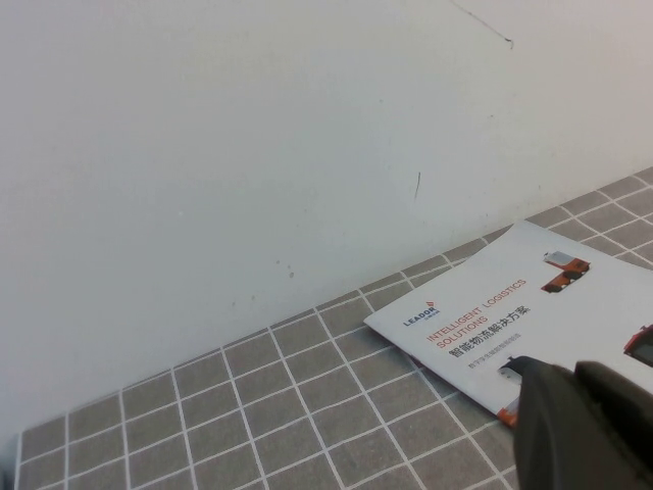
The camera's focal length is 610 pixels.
Q1. How far away from the viewer does the spot at (397, 368) sit (centimetres)? Round it. Tell me briefly.
A1. The camera is 53 centimetres from the spot at (397, 368).

Q2. How far away from the viewer does the spot at (321, 415) sit (centimetres)? Round it. Tell me briefly.
A2. The camera is 50 centimetres from the spot at (321, 415).

Q3. How far away from the viewer does the spot at (518, 381) sit (centimetres)? Round it. Tell me briefly.
A3. The camera is 48 centimetres from the spot at (518, 381).

Q4. How far away from the viewer does the spot at (312, 234) sit (centimetres)? Round it. Tell me briefly.
A4. The camera is 59 centimetres from the spot at (312, 234).

Q5. How far away from the viewer does the spot at (38, 369) sit (centimetres)? Round it. Tell me briefly.
A5. The camera is 54 centimetres from the spot at (38, 369).

